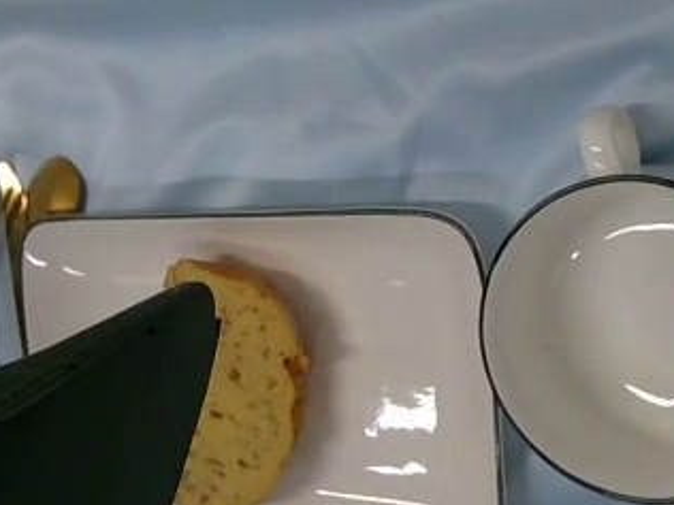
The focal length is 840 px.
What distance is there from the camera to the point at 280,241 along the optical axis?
1.181 feet

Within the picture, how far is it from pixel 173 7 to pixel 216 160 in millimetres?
71

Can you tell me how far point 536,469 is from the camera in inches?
12.98

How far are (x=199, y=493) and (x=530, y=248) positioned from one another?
200 mm

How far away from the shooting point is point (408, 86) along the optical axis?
0.33 meters

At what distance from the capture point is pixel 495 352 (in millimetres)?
285

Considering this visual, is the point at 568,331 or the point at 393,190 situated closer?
the point at 568,331

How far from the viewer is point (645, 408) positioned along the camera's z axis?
0.30m

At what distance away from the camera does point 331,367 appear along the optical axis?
0.36 meters

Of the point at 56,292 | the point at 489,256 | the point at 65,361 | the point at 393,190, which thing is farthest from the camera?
the point at 56,292

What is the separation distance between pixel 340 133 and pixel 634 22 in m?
0.13

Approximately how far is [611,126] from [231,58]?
186mm

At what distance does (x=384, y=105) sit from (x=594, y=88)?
89mm

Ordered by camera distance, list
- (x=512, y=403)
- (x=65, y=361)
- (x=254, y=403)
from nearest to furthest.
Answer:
(x=65, y=361) → (x=512, y=403) → (x=254, y=403)

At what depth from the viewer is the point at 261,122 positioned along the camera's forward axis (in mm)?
377

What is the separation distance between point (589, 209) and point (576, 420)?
0.08 metres

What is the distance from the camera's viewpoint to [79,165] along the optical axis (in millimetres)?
448

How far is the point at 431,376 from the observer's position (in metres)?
0.33

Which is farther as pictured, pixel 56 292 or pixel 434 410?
pixel 56 292

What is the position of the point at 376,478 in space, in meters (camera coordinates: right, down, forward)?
(0.017, 0.094, 0.358)

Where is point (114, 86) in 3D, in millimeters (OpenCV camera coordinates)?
(-106, -81, 423)

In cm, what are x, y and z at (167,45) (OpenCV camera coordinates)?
(-7.6, -9.5, 39.7)

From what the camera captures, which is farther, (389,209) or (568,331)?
(389,209)
